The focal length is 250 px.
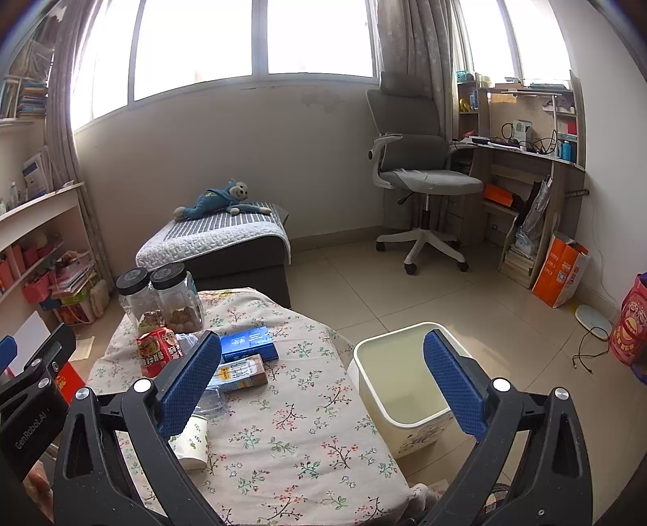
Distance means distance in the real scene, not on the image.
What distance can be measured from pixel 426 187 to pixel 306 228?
774 millimetres

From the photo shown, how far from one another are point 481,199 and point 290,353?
1.571 m

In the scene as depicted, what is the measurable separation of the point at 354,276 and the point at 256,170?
781 mm

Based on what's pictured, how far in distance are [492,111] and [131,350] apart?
2276 mm

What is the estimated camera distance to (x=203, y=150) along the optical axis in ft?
3.716

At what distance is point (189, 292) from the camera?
1.640ft

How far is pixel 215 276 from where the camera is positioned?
0.811 m

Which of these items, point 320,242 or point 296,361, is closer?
point 296,361

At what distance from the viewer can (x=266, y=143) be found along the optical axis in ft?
4.037

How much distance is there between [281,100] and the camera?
45.27 inches

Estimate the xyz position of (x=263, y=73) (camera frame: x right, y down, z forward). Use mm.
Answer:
(-329, -1047, 1044)

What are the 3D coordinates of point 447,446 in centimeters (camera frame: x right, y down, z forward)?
(31.7, 46.8, 45.7)

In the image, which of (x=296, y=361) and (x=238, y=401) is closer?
(x=238, y=401)

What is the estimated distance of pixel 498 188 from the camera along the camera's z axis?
126.5 centimetres

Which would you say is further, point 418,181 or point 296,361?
point 418,181

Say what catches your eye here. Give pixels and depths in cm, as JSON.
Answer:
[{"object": "paper cup", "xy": [194, 441], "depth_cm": 25.1}, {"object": "plastic bottle", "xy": [214, 401], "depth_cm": 35.1}]

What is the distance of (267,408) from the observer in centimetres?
36.1

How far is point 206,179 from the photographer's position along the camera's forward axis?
1.203 meters
